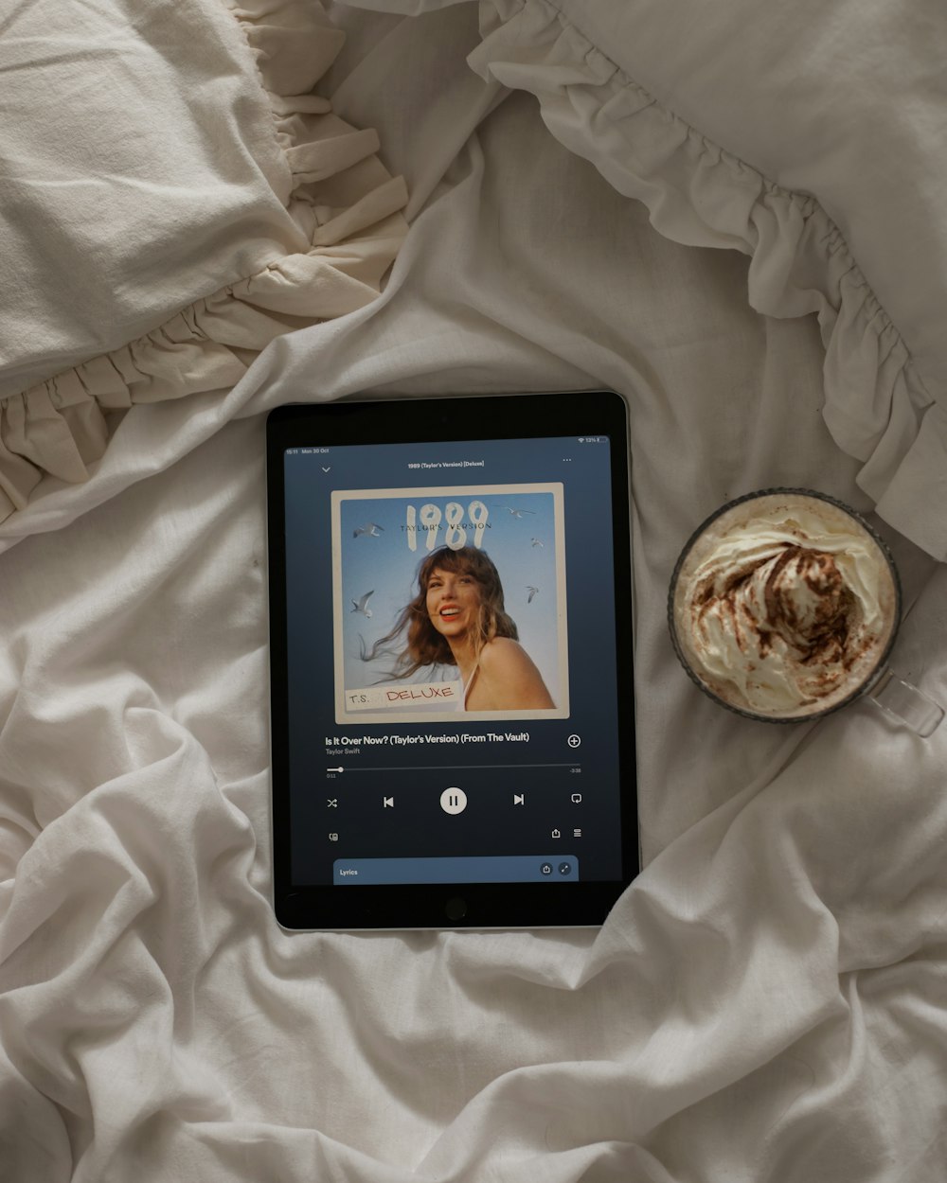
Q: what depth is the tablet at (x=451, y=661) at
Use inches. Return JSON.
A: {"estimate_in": 30.1}
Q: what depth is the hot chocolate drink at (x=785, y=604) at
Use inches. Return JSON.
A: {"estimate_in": 26.9}
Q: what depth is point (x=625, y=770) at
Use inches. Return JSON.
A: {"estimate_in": 29.8}
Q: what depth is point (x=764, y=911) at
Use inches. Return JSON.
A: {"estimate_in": 28.6}
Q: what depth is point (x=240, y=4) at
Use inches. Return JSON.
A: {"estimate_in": 29.5}
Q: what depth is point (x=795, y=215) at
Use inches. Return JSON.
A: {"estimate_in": 27.9}
